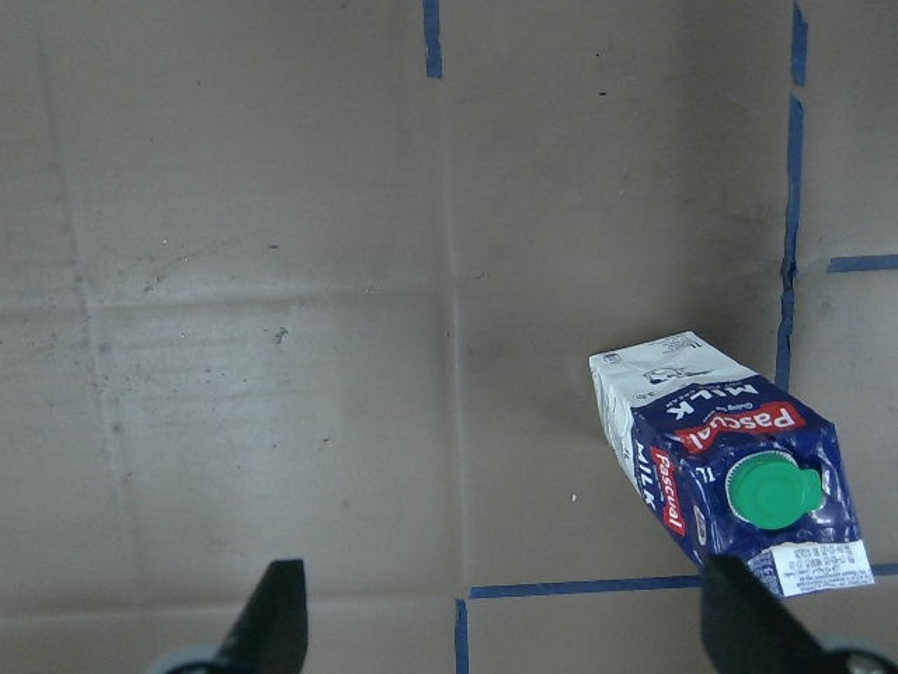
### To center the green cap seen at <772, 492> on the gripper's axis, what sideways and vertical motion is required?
Right 124mm, then down 21mm

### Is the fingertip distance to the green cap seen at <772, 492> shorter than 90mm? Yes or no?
No

